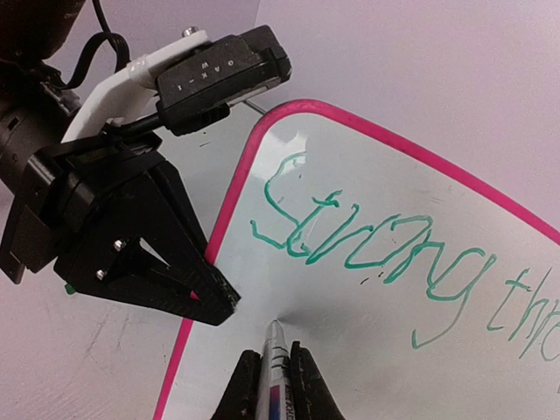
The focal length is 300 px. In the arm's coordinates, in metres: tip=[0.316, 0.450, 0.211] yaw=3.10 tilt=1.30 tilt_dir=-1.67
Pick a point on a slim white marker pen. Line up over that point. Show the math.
Slim white marker pen: at (276, 351)
Going straight down, the gripper lands at: (280, 362)
Gap right in the picture ≈ -0.003 m
Gap up in the picture ≈ 0.002 m
Picture right, in the arm's axes = (cos(yaw), sin(yaw)) = (cos(3.10), sin(3.10)) = (-0.999, 0.042)
Picture up, in the arm's axes = (-sin(yaw), cos(yaw)) = (-0.042, -0.999)
Move = gap right × picture right + gap up × picture up = -0.003 × (-0.999, 0.042) + 0.002 × (-0.042, -0.999) = (0.003, -0.002) m
New position = tip + move = (0.316, 0.450) + (0.003, -0.002) = (0.319, 0.448) m
Distance to move = √(0.003² + (-0.002)²) = 0.004 m
Lined up to begin with (within 0.02 m)? 0.004 < 0.02, so yes
